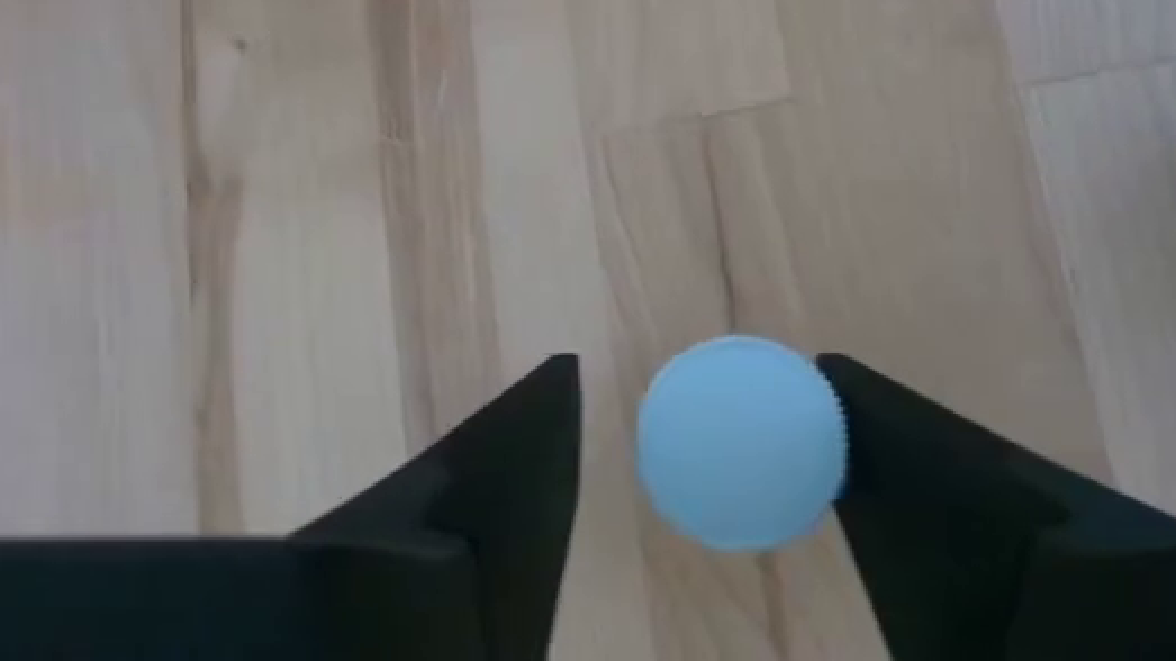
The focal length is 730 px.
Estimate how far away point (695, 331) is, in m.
0.15
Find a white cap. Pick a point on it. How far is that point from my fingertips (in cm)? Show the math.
Where the fingertips would meet: at (702, 392), depth ≈ 11.0 cm
White cap: at (738, 441), depth ≈ 8.4 cm
Forward = object depth - fingertip depth = 8.4 - 11.0 = -2.6 cm
Right of the fingertips ≈ 0.2 cm
Down from the fingertips ≈ 0.1 cm
Distance = √(forward² + right² + down²) = √((-2.6)² + 0.2² + 0.1²) = 2.6 cm
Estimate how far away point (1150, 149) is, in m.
0.14
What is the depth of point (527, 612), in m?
0.08
